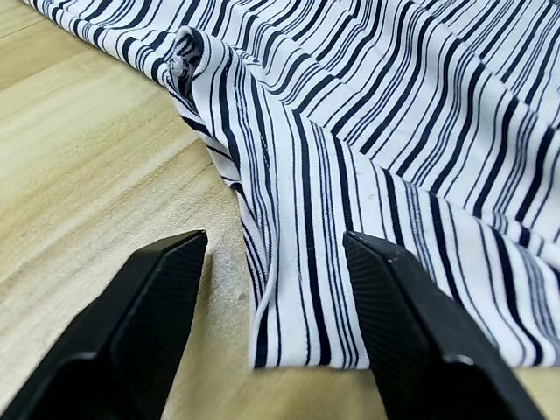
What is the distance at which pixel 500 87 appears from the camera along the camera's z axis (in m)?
0.13

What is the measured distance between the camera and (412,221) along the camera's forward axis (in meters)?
0.11

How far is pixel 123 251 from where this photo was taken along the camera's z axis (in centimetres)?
10.0

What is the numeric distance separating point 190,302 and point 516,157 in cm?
16.2

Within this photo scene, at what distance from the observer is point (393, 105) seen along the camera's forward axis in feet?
0.46

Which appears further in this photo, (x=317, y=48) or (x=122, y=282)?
(x=317, y=48)

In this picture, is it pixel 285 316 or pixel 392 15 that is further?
pixel 392 15

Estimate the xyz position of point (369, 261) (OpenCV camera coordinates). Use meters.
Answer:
(0.025, 0.010, 0.075)

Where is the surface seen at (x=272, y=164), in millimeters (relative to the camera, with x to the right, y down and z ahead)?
(-4, -26, 115)

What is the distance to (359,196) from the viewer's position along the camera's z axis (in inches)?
4.50

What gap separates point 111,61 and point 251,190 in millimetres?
103

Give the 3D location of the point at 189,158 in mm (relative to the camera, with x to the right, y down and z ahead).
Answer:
(-40, -28, 115)

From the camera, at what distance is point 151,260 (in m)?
0.07

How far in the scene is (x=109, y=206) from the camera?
0.342 feet

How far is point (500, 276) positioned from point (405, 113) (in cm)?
8.8

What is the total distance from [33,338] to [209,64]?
0.406ft

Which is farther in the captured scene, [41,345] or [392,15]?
[392,15]

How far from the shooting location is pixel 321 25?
15.9 cm

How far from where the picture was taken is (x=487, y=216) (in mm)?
118

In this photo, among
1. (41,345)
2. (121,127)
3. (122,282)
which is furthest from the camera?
(121,127)

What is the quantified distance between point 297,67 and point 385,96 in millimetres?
50

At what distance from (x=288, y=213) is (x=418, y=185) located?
0.06 meters

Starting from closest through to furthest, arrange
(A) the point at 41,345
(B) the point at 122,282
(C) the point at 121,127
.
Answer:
(B) the point at 122,282 < (A) the point at 41,345 < (C) the point at 121,127
